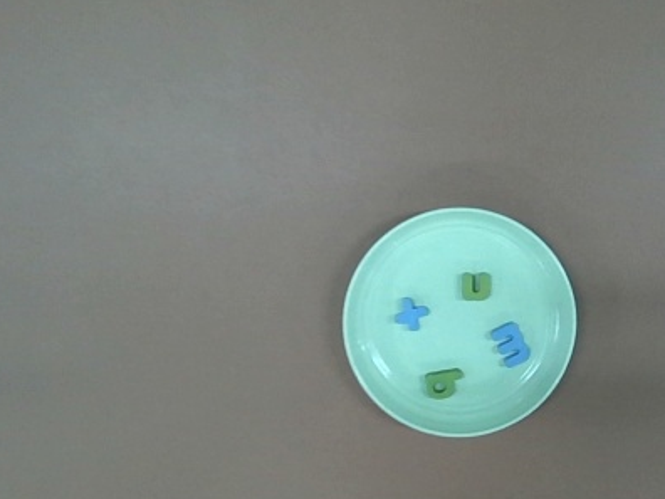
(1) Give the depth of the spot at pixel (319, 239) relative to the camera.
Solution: 0.584 m.
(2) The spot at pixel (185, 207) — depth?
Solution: 0.597 m.
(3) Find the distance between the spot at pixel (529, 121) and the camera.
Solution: 0.554 m.
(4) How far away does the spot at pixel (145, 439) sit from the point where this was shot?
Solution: 0.615 m.
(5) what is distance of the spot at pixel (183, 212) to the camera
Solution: 0.597 m.
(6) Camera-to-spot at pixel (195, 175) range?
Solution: 0.594 m.
